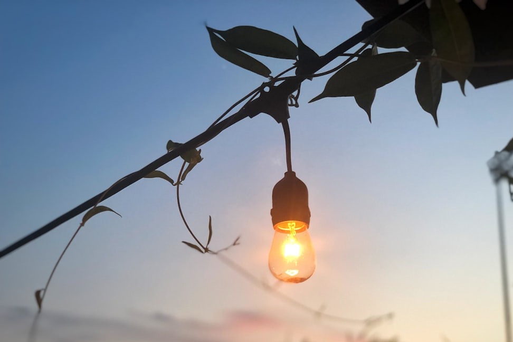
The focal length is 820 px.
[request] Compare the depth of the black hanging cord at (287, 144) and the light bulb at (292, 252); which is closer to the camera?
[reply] black hanging cord
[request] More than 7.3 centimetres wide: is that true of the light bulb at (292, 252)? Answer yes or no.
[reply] no
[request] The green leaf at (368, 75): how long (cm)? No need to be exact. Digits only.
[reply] 9
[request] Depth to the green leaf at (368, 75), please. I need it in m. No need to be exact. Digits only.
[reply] 0.67
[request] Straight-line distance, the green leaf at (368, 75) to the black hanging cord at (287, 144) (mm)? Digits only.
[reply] 113
